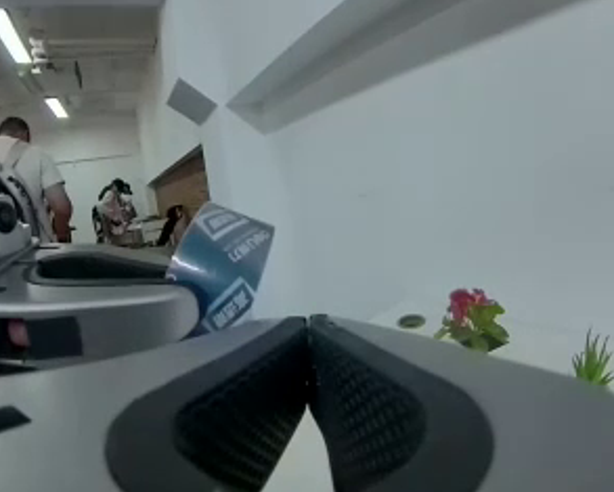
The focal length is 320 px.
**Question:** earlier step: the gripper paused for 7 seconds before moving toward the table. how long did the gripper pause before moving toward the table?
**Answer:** it paused for 7 seconds.

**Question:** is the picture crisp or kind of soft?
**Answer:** it's kind of soft and grainy, especially in the background.

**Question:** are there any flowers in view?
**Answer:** yes, there's a plant with pinkish-red flowers on the right.

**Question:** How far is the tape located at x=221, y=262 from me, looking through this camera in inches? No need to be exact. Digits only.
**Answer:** 6

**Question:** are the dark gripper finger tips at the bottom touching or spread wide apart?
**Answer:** their tips are together or nearly touching.

